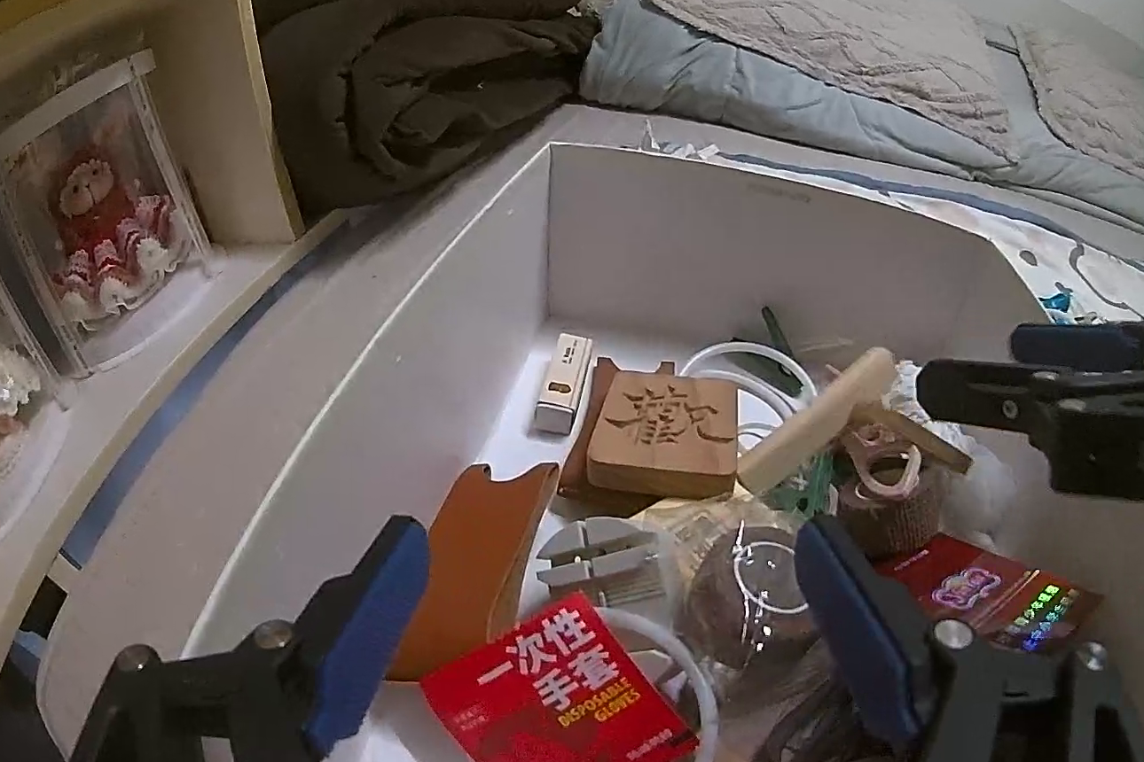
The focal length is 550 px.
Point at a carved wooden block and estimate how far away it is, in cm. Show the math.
Location: (664, 437)
Opposite edges: (594, 429), (735, 442)
Apparent span = √((735 - 594)² + (442 - 429)²) = 142 px
Physical span ≈ 6.2 cm
Distance from the camera = focal length · physical span / apparent span = 550 · 6.2 / 142 = 24.0 cm
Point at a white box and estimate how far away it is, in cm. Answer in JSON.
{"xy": [639, 252], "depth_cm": 30.5}
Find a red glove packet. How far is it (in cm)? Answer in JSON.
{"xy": [556, 713], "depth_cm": 13.7}
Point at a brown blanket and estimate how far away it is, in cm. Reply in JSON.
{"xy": [408, 77], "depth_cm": 37.7}
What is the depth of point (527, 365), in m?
0.310
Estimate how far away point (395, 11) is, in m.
0.358
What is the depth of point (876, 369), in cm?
23.6
